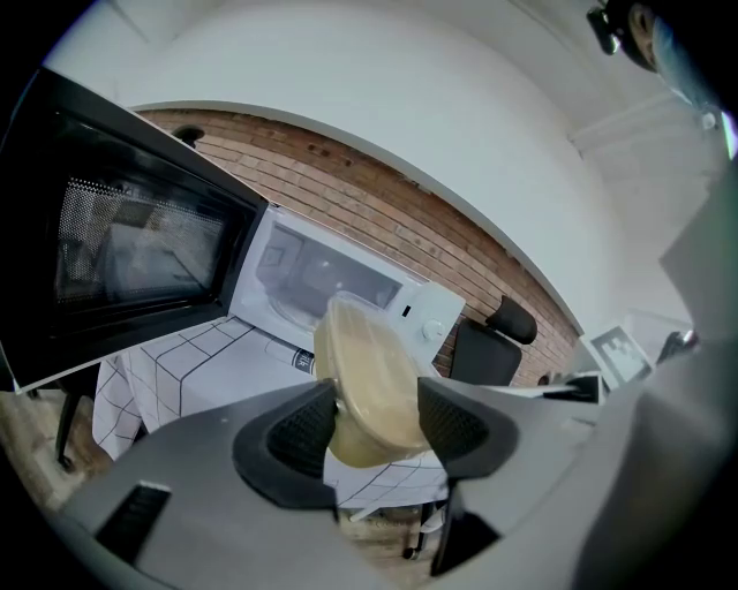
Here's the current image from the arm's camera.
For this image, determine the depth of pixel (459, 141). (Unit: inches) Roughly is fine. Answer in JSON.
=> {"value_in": 23}
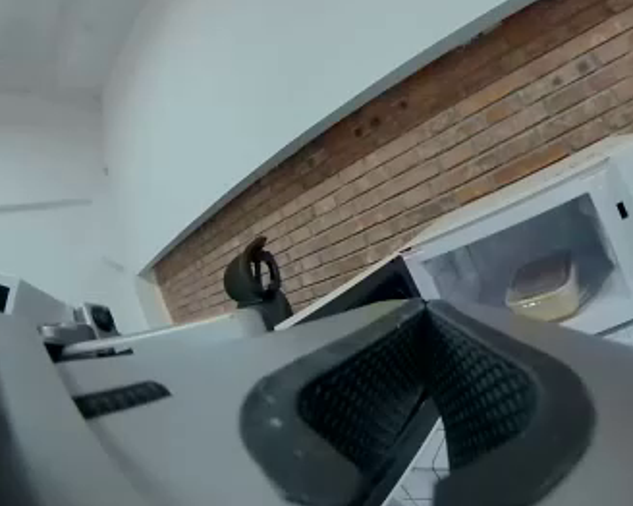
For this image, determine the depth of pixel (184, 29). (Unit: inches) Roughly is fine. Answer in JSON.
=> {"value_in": 53}
